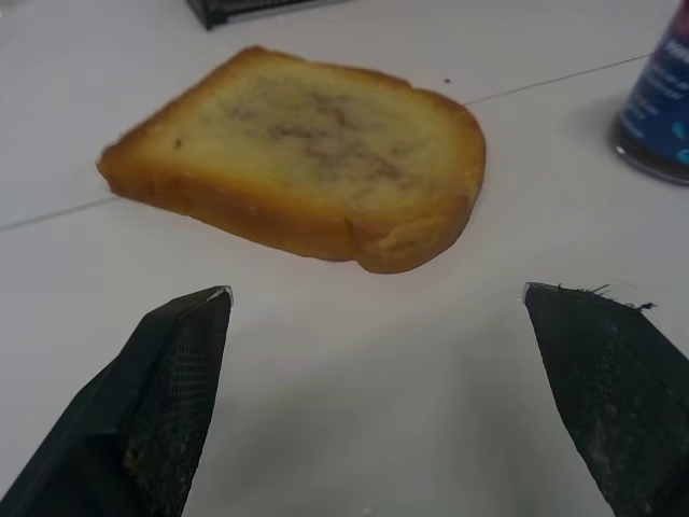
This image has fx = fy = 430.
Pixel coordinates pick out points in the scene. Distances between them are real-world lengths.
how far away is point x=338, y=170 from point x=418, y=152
3.5 centimetres
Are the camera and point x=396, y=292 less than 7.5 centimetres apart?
no
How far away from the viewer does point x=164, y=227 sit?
16.0 centimetres
